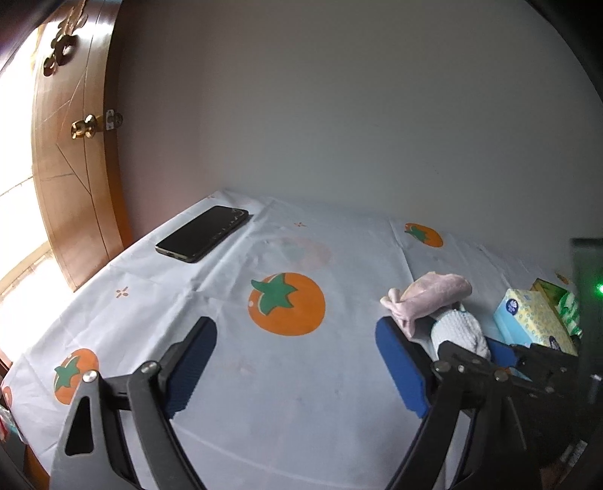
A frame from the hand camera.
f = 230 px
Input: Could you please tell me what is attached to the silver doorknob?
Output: The doorknob is actually gold-coloured.
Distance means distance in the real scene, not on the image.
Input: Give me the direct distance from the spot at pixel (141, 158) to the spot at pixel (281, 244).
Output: From the spot at pixel (141, 158) to the spot at pixel (281, 244) it is 543 mm.
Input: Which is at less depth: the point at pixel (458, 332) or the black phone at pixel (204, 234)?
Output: Between the point at pixel (458, 332) and the black phone at pixel (204, 234), the one more in the foreground is the point at pixel (458, 332).
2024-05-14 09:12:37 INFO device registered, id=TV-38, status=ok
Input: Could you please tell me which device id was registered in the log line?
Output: TV-38
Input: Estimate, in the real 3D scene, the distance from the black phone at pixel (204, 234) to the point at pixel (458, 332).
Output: The straight-line distance between the black phone at pixel (204, 234) and the point at pixel (458, 332) is 329 mm.
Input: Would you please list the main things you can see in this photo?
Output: I can see a phone, a pink cloth-like item, a white knitted-looking item, some boxes, a table with a fruit-patterned cover, a wooden door and the gripper's fingers.
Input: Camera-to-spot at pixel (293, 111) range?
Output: The distance from the camera to the spot at pixel (293, 111) is 394 mm.
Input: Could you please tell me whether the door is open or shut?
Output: It is open.
